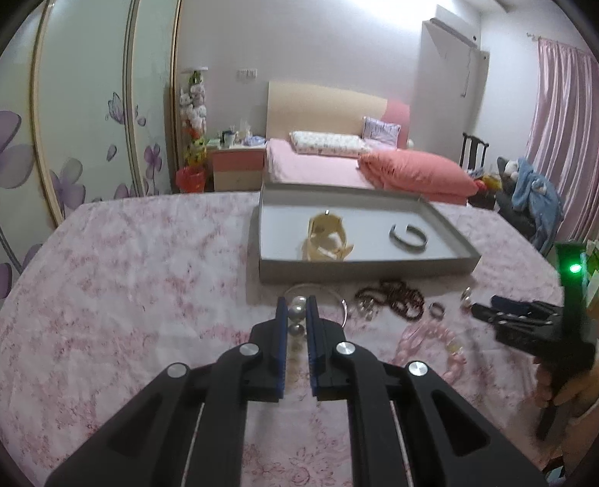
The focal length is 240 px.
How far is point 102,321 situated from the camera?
0.18 m

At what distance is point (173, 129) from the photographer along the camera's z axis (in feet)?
5.80

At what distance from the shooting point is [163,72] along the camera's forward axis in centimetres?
131.4

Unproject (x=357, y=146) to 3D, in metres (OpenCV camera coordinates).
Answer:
(0.485, -0.818, 1.823)

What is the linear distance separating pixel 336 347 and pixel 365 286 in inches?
8.01

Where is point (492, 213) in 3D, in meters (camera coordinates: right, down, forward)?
(0.613, -0.096, 0.558)

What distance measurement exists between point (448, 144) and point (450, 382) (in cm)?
318.0

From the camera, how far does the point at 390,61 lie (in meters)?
1.76

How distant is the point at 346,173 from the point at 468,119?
2.38 meters

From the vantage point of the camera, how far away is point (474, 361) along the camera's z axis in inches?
7.08

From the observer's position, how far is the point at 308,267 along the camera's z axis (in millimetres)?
247

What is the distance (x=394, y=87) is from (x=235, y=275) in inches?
102.38

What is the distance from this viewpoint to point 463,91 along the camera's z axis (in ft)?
6.48

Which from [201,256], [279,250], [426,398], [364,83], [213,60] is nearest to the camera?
[426,398]

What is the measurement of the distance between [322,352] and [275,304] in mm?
166

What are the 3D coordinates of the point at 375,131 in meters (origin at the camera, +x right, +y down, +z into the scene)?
(0.738, -1.094, 2.029)

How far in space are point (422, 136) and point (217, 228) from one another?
2804mm

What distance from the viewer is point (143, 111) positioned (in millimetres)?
1155

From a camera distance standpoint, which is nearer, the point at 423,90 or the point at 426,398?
the point at 426,398

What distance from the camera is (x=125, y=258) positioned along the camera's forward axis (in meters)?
0.26

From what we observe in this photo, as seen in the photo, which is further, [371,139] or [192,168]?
[371,139]

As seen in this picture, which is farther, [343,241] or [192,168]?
[192,168]

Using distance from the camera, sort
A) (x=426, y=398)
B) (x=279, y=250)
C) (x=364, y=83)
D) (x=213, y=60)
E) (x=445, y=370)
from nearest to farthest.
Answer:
(x=426, y=398), (x=445, y=370), (x=279, y=250), (x=213, y=60), (x=364, y=83)
